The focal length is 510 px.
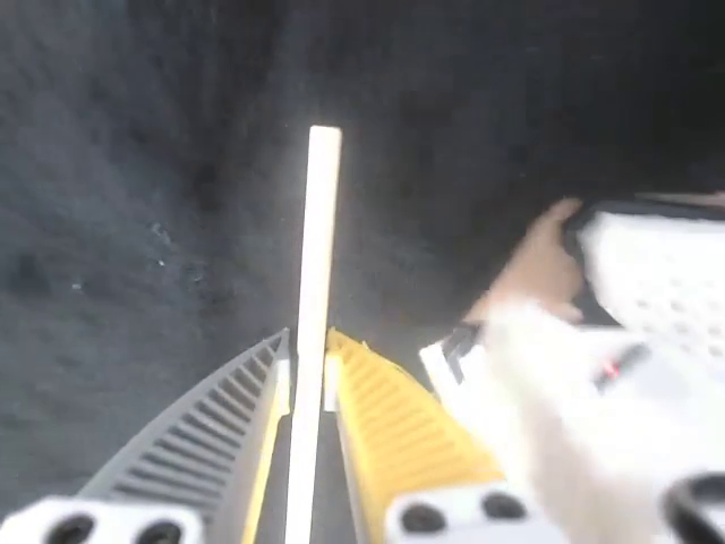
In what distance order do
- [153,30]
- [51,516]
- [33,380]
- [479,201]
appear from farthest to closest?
1. [33,380]
2. [479,201]
3. [153,30]
4. [51,516]

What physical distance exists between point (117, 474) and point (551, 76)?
0.439 ft

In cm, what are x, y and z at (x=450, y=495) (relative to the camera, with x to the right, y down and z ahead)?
(1.5, 3.4, 7.6)

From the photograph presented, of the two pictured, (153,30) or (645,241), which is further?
(645,241)

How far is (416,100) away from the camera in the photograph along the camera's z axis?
139 mm

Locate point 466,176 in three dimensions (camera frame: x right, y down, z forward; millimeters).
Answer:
(34, -26, 148)

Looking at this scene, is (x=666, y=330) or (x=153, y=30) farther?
(x=666, y=330)

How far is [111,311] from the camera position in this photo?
166mm

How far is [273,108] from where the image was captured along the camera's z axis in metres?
0.140

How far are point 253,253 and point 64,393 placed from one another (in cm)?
8.8

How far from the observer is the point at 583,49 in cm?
13.4

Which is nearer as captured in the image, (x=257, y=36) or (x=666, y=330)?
(x=257, y=36)

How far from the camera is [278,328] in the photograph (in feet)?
0.556

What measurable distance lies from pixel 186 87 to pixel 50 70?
0.035 metres

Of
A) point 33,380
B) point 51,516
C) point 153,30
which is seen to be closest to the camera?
point 51,516

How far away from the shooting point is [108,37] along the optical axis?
0.132 m

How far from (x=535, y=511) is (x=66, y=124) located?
0.144 m

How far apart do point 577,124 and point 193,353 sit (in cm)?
13.7

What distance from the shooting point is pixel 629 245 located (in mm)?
157

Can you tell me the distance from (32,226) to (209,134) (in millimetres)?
62

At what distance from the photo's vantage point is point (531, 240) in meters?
0.158

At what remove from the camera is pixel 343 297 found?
16.4cm

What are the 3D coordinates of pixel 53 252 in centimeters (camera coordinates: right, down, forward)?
(-9.0, -0.4, 15.7)
